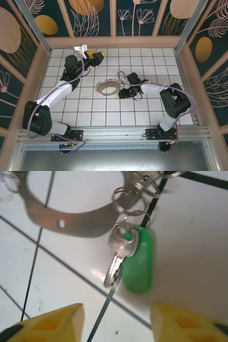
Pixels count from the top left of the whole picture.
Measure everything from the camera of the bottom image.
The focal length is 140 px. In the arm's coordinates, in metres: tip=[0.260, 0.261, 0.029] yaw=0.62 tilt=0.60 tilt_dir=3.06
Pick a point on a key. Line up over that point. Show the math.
Key: at (118, 256)
Where the gripper would land: (128, 299)
Gap right in the picture ≈ -0.006 m
Gap up in the picture ≈ 0.034 m
Picture right, in the arm's axes = (cos(yaw), sin(yaw)) = (cos(0.62), sin(0.62)) = (0.814, 0.581)
Picture up, in the arm's axes = (-sin(yaw), cos(yaw)) = (-0.581, 0.814)
Move = gap right · picture right + gap up · picture up = -0.006 · (0.814, 0.581) + 0.034 · (-0.581, 0.814) = (-0.025, 0.024) m
New position = tip + move = (0.260, 0.261) + (-0.025, 0.024) = (0.235, 0.285) m
Distance to move = √((-0.025)² + 0.024²) = 0.035 m
Lined up to begin with (within 0.02 m)? 0.035 ≥ 0.02, so no
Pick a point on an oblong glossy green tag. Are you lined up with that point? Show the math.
Oblong glossy green tag: at (139, 264)
Where the gripper would land: (128, 299)
Gap right in the picture ≈ 0.011 m
Gap up in the picture ≈ 0.029 m
Picture right, in the arm's axes = (cos(yaw), sin(yaw)) = (cos(0.62), sin(0.62)) = (0.814, 0.581)
Picture up, in the arm's axes = (-sin(yaw), cos(yaw)) = (-0.581, 0.814)
Move = gap right · picture right + gap up · picture up = 0.011 · (0.814, 0.581) + 0.029 · (-0.581, 0.814) = (-0.008, 0.030) m
New position = tip + move = (0.260, 0.261) + (-0.008, 0.030) = (0.252, 0.291) m
Distance to move = √((-0.008)² + 0.030²) = 0.031 m
Lined up (within 0.02 m)? 0.031 ≥ 0.02, so no
